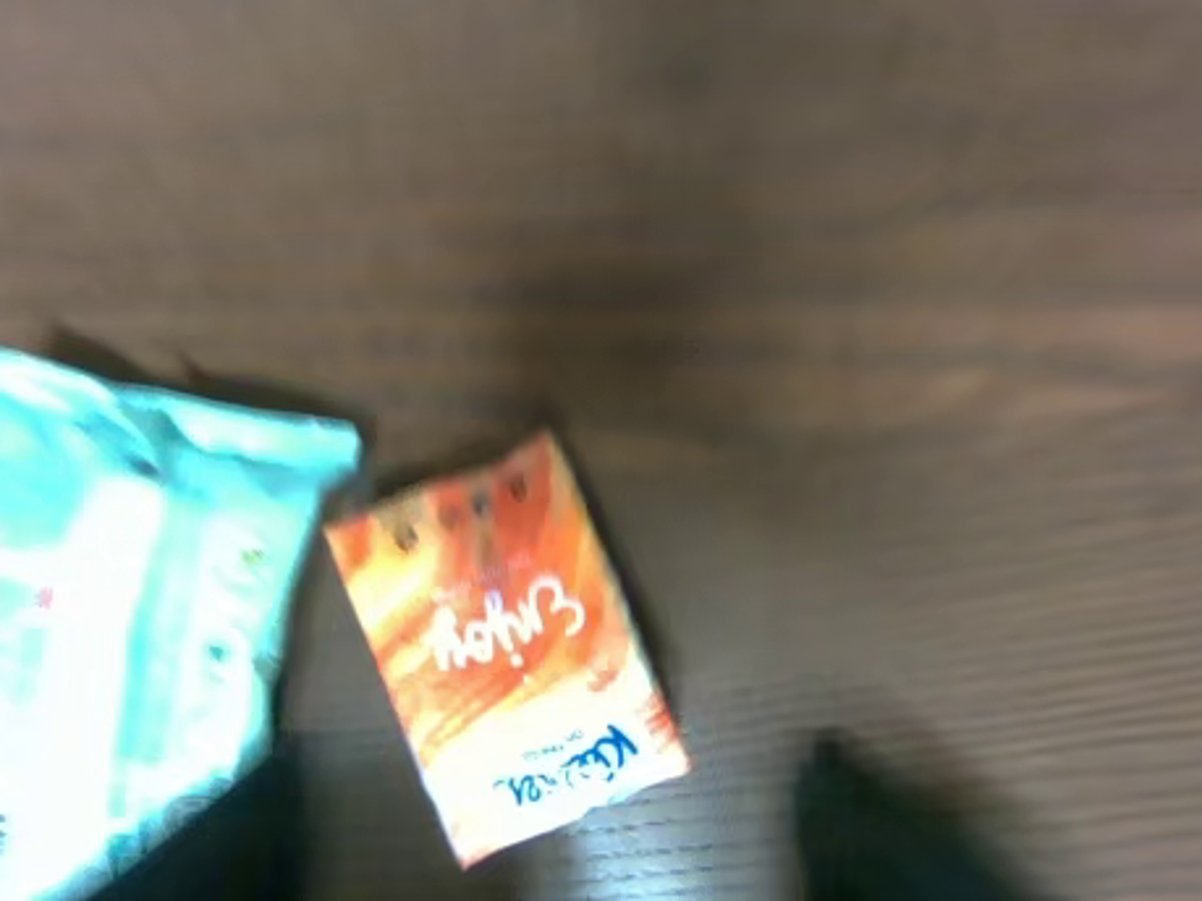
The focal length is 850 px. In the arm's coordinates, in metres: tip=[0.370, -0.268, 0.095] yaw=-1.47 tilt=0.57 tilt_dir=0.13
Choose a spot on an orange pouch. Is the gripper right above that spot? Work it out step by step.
Orange pouch: pixel (483, 588)
Going straight down, the gripper lands at: (551, 688)
Offset right in the picture ≈ -0.013 m
Offset up in the picture ≈ 0.019 m
Picture right, in the arm's axes = (cos(yaw), sin(yaw)) = (cos(-1.47), sin(-1.47)) = (0.101, -0.995)
Picture up, in the arm's axes = (-sin(yaw), cos(yaw)) = (0.995, 0.101)
Move = offset right × picture right + offset up × picture up = -0.013 × (0.101, -0.995) + 0.019 × (0.995, 0.101) = (0.018, 0.015) m
New position = tip + move = (0.370, -0.268) + (0.018, 0.015) = (0.388, -0.253) m
Length of the move = √(0.018² + 0.015²) = 0.023 m
Lined up (within 0.02 m)? 0.023 ≥ 0.02, so no
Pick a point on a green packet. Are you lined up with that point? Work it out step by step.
Green packet: pixel (145, 488)
Going straight down, the gripper lands at: (551, 688)
Offset right in the picture ≈ -0.088 m
Offset up in the picture ≈ 0.039 m
Picture right, in the arm's axes = (cos(yaw), sin(yaw)) = (cos(-1.47), sin(-1.47)) = (0.101, -0.995)
Picture up, in the arm's axes = (-sin(yaw), cos(yaw)) = (0.995, 0.101)
Move = offset right × picture right + offset up × picture up = -0.088 × (0.101, -0.995) + 0.039 × (0.995, 0.101) = (0.030, 0.091) m
New position = tip + move = (0.370, -0.268) + (0.030, 0.091) = (0.400, -0.177) m
Length of the move = √(0.030² + 0.091²) = 0.096 m
Lined up (within 0.02 m)? 0.096 ≥ 0.02, so no
